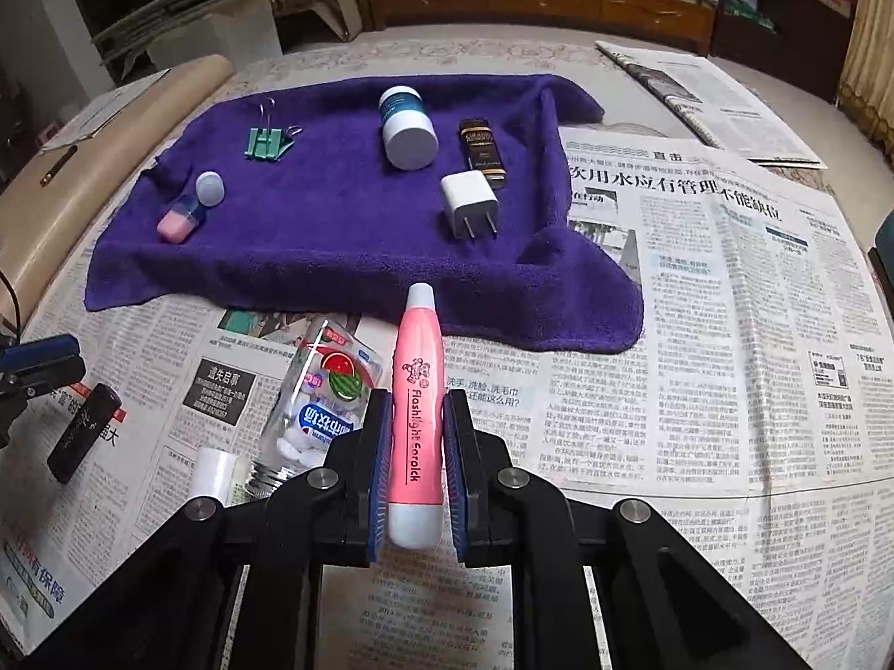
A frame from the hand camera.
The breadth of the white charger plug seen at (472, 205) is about 2.8 cm.
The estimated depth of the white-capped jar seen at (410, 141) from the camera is 24.7 cm.
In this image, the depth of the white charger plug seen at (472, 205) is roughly 20.4 cm.
